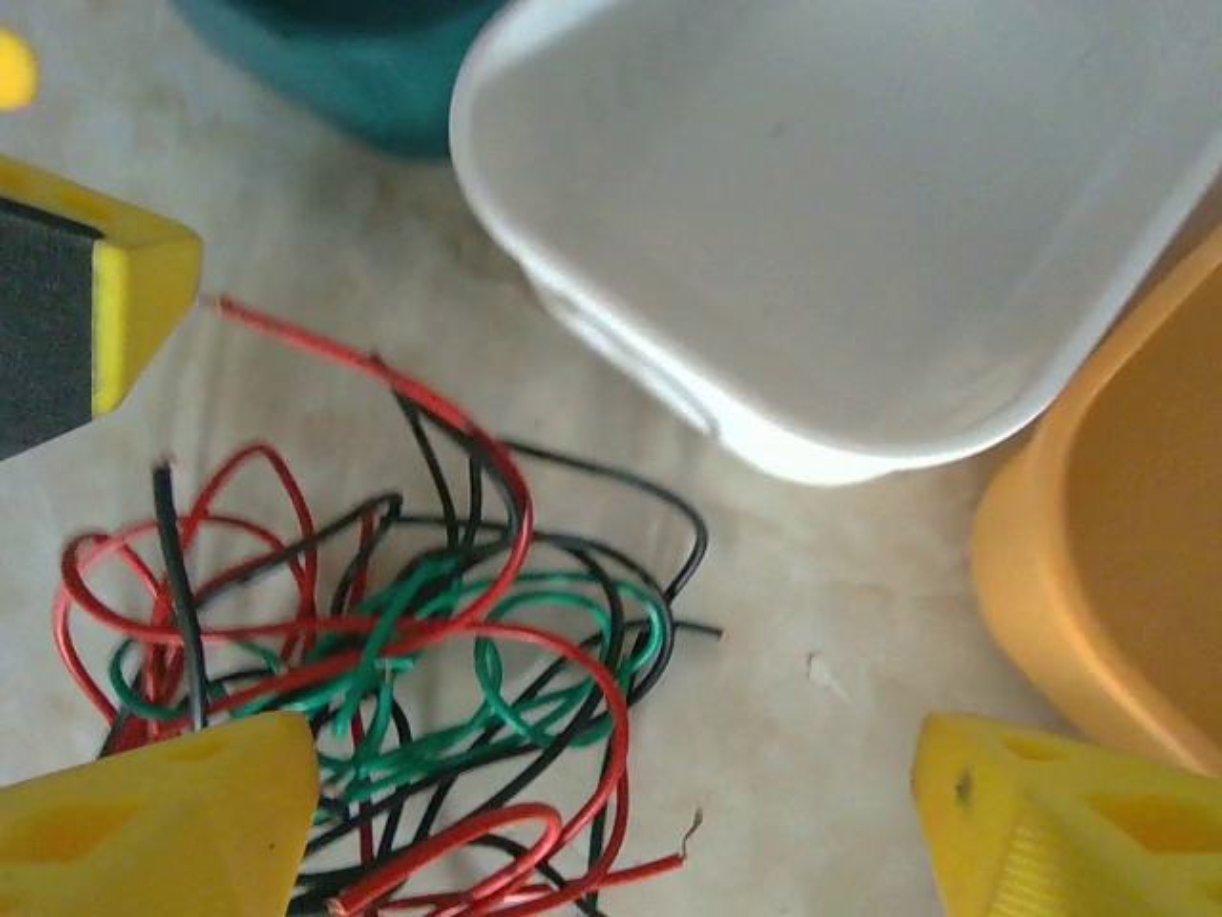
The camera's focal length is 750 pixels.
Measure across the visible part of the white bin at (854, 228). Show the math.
True size: about 15.2 cm
Edges: (499, 241), (1167, 241)
Size in pixels = 1167 - 499 = 668 px
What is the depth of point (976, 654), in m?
0.207
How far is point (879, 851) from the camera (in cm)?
19.3
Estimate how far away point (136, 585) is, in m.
0.219
